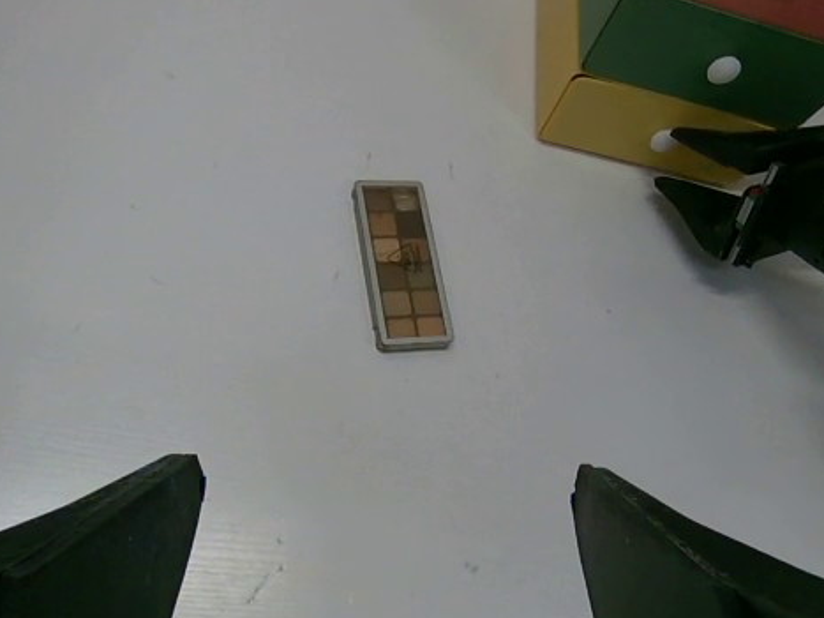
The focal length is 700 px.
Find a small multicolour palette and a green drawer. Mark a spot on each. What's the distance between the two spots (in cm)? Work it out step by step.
Small multicolour palette: at (397, 242), depth ~ 48.8 cm
Green drawer: at (651, 39), depth ~ 46.9 cm
Gap across the image ~ 22.0 cm
Depth gap = 48.8 - 46.9 = 1.9 cm
Straight-line distance = sqrt(gap across the image**2 + depth gap**2) = sqrt(22.0**2 + 1.9**2) = 22.1 cm
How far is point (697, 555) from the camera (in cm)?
9.2
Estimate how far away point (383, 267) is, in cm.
47.9
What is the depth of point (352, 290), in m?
0.473
